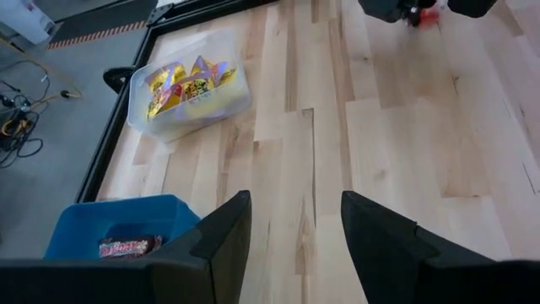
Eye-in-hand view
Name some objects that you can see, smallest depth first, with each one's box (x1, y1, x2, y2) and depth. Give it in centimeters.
1. dark candy bar: [99, 236, 163, 258], 35.7 cm
2. blue plastic bin: [45, 195, 200, 259], 36.9 cm
3. clear plastic container: [127, 30, 251, 143], 40.1 cm
4. yellow snack bag: [146, 62, 186, 120], 41.7 cm
5. yellow snack bag: [181, 73, 214, 100], 41.9 cm
6. yellow snack bag: [218, 68, 236, 86], 44.3 cm
7. yellow snack bag: [191, 56, 213, 76], 45.8 cm
8. black cable bundle: [0, 111, 43, 169], 237.0 cm

